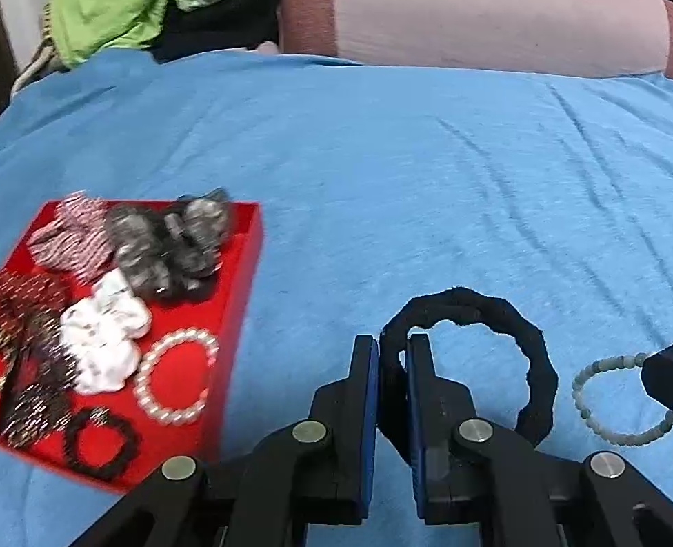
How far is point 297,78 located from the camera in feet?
1.881

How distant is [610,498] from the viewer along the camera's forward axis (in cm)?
5.5

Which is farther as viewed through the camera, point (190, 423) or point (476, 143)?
point (476, 143)

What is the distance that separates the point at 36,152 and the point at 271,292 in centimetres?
44.4

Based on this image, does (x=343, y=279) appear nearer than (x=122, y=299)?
No

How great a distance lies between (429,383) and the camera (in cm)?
9.7

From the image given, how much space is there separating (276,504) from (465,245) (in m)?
0.303

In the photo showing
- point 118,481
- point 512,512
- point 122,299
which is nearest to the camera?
point 512,512

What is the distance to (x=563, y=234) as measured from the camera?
33.8 cm

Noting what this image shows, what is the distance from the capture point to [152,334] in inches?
11.43

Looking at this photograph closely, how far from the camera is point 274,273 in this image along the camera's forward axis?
331 mm

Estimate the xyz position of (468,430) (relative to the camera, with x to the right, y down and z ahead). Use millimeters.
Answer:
(26, 33, 79)

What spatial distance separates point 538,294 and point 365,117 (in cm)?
30.4

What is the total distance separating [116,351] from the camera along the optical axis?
0.786ft

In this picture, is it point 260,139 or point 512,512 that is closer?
point 512,512

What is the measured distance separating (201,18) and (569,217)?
0.670 meters

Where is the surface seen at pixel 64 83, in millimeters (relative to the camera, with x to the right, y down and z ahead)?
(-502, -318, 587)

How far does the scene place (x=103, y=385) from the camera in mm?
247

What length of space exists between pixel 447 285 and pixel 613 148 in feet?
1.042

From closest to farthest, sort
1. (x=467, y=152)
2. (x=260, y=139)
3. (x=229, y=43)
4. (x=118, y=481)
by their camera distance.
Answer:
(x=118, y=481), (x=467, y=152), (x=260, y=139), (x=229, y=43)

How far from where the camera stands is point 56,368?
235 mm

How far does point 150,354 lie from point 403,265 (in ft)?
0.660

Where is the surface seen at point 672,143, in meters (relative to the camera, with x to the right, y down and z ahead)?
(0.455, -0.171, 0.423)
